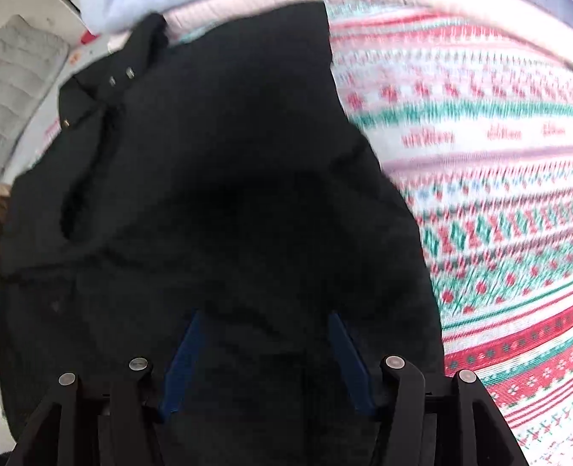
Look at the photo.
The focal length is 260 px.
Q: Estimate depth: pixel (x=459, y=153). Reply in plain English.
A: I'd say 0.15 m.
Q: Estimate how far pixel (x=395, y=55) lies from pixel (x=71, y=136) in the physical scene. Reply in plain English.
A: The distance is about 0.41 m.
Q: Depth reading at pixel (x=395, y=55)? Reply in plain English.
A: That's 0.19 m.
